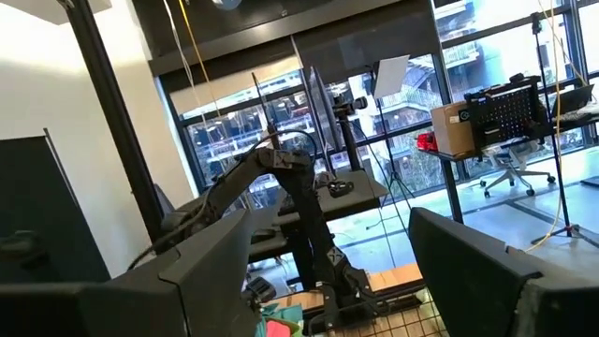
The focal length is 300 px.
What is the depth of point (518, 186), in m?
3.21
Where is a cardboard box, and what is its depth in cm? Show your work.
Location: (452, 129)
Edge pixels: (447, 105), (457, 153)
Span in pixels = √((457 − 447)² + (153 − 105)²) = 49 px
True span ≈ 37.4 cm
Depth = focal length × true span / span in pixels = 300 × 37.4 / 49 = 229.0 cm
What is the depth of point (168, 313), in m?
0.06
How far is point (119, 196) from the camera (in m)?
3.24
